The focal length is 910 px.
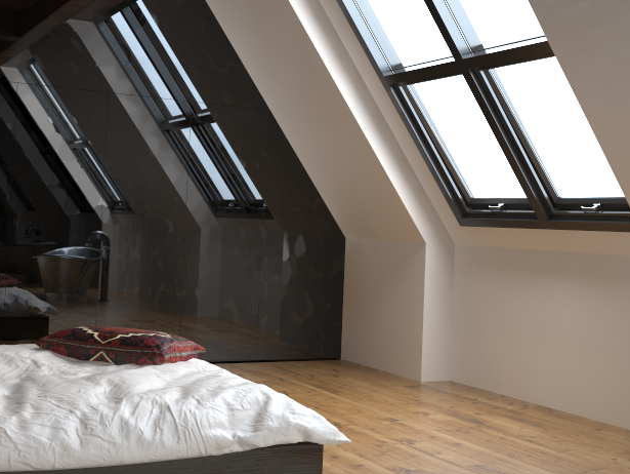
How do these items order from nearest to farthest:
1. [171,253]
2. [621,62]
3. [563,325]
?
[621,62], [563,325], [171,253]

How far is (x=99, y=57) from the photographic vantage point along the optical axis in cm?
652

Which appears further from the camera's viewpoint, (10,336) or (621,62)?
(10,336)

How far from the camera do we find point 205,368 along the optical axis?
168 inches

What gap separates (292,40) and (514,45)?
1.81 metres

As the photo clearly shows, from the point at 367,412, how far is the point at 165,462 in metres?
2.21

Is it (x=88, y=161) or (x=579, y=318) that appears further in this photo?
(x=88, y=161)

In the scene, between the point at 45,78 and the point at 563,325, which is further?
the point at 45,78

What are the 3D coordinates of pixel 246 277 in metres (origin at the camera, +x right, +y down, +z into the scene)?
(-0.54, 0.32, 7.18)

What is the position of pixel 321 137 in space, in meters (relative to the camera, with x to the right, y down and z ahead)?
(0.05, -0.75, 6.90)

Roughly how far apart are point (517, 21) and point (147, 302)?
3396mm

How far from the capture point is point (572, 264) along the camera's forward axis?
584 cm

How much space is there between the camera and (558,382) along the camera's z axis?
19.4 ft

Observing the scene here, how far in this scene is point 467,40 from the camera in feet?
17.8

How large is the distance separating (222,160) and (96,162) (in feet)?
3.32

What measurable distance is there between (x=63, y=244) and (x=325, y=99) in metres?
2.15

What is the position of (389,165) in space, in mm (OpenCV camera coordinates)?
(532, -510, 6513)

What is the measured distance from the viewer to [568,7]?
170 inches

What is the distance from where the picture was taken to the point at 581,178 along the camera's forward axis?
5.47 metres

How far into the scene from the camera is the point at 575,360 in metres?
5.80

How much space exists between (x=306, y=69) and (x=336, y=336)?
7.70ft

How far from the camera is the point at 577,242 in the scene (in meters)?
5.74

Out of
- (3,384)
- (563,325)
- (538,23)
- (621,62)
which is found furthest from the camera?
(563,325)
